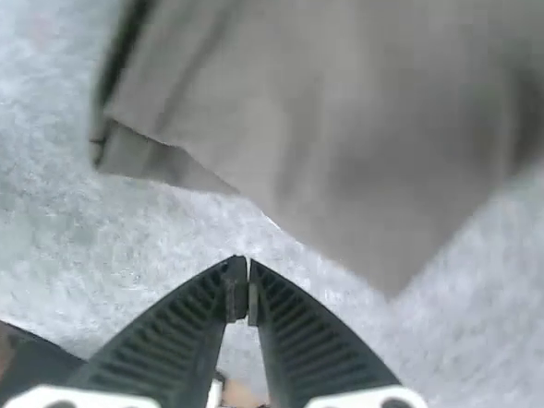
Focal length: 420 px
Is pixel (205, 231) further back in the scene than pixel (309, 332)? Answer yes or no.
yes
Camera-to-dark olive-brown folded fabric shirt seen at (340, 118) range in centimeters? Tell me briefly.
Looks like 17.4 centimeters.
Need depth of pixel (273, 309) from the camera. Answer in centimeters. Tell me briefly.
Somewhere near 10.8 centimeters.
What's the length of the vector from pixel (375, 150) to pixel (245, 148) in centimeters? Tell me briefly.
I get 5.7 centimeters.
